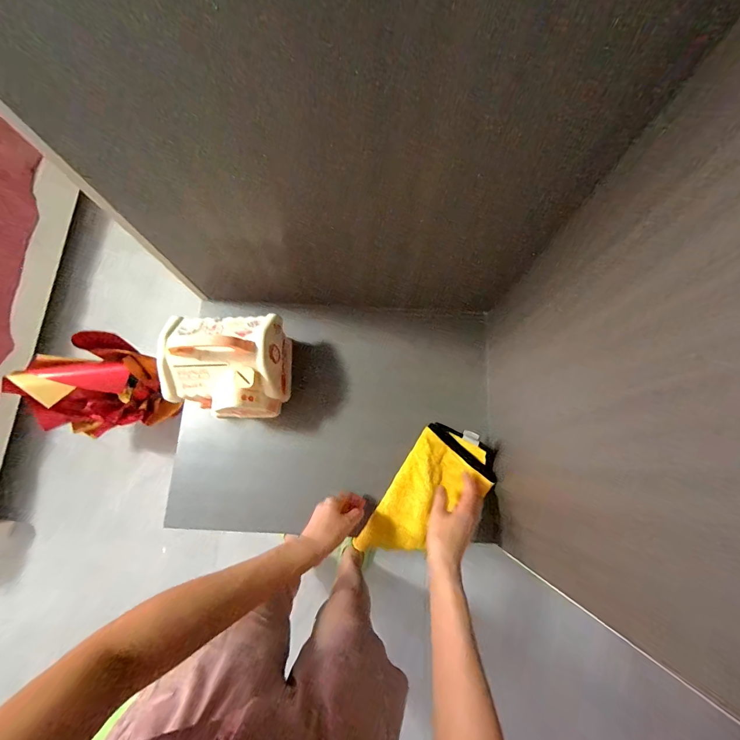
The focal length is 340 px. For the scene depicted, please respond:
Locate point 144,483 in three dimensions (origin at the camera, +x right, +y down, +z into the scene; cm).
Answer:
(-87.2, 43.9, 133.3)

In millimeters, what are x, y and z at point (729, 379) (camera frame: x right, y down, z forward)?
(237, 6, 227)

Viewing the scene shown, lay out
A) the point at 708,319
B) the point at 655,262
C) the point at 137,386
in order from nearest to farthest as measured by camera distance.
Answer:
1. the point at 708,319
2. the point at 655,262
3. the point at 137,386

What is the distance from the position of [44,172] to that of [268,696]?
1.602 meters

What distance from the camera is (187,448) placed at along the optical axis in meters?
0.603

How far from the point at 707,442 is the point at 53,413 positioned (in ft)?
4.501

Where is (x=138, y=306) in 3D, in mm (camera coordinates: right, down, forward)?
(-980, -268, 1461)

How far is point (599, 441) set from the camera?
0.362 metres

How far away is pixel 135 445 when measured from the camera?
4.170 feet

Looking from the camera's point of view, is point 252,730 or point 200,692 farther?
point 200,692

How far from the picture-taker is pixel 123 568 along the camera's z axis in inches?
52.84

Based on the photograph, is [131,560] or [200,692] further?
[131,560]

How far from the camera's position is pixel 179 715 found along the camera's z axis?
0.388m

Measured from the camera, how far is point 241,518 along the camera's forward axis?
0.631m

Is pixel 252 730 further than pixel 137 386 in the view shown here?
No

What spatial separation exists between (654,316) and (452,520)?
358 millimetres

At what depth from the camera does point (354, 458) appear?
2.310 feet

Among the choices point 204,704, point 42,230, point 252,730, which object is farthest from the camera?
point 42,230

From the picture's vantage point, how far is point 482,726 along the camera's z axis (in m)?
0.347

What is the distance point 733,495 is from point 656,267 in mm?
183

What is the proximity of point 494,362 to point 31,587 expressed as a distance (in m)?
1.741

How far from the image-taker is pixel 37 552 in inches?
48.19

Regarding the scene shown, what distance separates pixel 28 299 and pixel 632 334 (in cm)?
163.0
